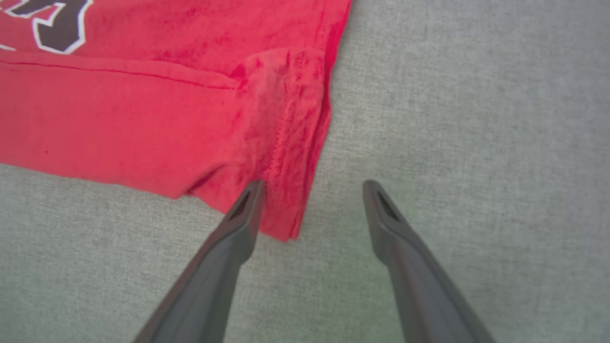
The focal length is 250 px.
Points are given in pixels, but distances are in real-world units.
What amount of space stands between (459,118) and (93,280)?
0.701ft

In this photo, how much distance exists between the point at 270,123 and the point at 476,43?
12.2cm

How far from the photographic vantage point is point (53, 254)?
0.435 feet

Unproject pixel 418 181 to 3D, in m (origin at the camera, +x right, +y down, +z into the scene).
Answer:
(0.057, 0.005, 0.124)

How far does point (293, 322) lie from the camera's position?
0.407 ft

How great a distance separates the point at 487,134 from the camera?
125 mm

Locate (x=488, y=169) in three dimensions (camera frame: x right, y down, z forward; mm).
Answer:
(94, -1, 124)

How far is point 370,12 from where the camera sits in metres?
0.136

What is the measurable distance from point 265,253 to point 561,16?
0.720ft

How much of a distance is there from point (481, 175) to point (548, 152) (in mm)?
40

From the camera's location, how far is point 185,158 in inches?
4.97

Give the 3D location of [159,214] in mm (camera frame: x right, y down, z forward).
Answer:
(-75, 22, 129)

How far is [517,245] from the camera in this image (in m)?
0.120

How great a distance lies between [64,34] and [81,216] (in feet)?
0.331

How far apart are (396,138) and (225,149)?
0.085m

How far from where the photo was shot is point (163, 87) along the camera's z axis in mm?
130

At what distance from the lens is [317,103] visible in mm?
124

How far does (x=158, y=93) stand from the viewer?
0.426 feet
